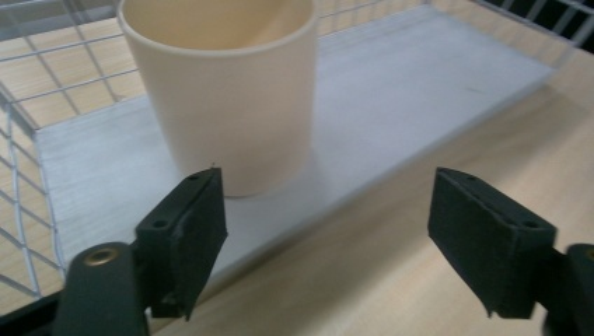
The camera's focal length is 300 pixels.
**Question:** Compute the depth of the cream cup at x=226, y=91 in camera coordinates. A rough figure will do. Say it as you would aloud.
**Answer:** five inches

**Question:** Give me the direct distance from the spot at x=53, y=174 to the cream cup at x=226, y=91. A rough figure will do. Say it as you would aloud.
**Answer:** five inches

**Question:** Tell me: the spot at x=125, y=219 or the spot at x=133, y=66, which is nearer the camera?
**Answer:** the spot at x=125, y=219

